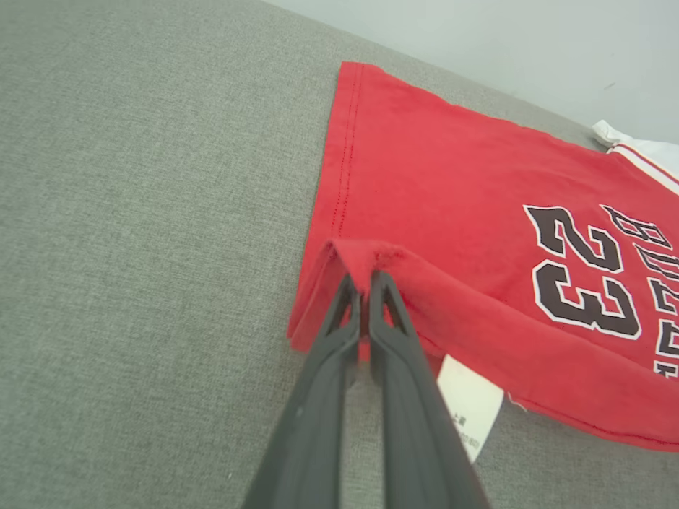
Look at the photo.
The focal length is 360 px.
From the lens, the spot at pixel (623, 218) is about 10.3 inches away.
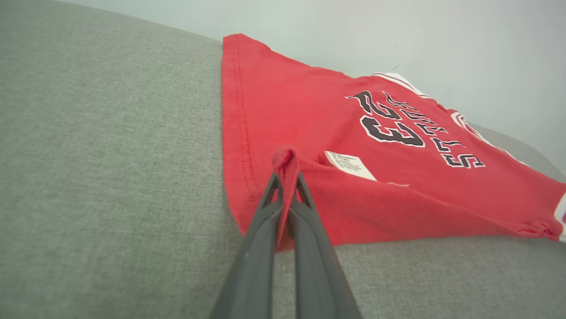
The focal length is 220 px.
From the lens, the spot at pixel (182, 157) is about 5.1 inches away.
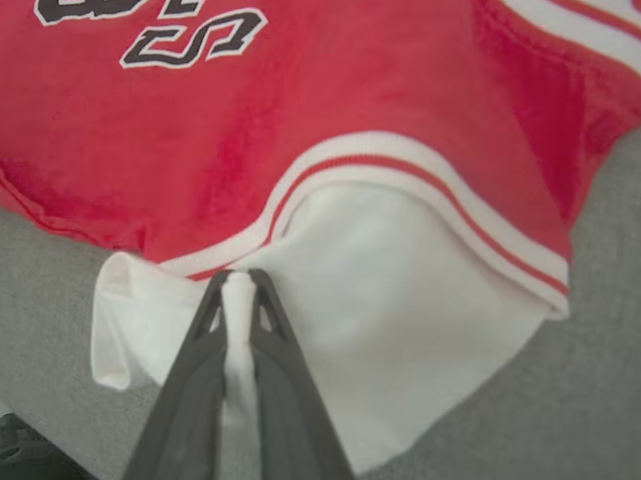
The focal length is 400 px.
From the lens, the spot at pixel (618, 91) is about 4.5 inches away.
